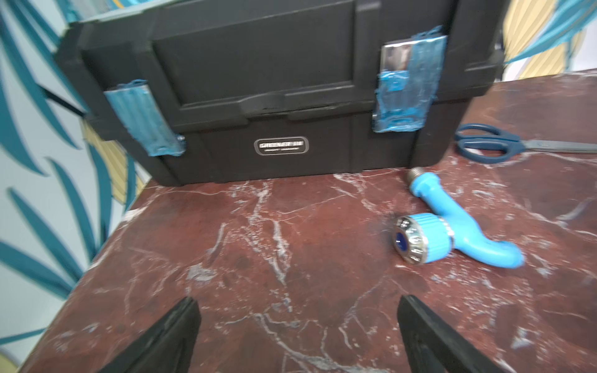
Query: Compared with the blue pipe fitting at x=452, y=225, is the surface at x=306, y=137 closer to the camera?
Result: no
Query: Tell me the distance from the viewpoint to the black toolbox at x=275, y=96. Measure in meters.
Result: The estimated depth of the black toolbox at x=275, y=96 from the camera is 0.193 m.
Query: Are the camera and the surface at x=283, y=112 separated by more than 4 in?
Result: yes
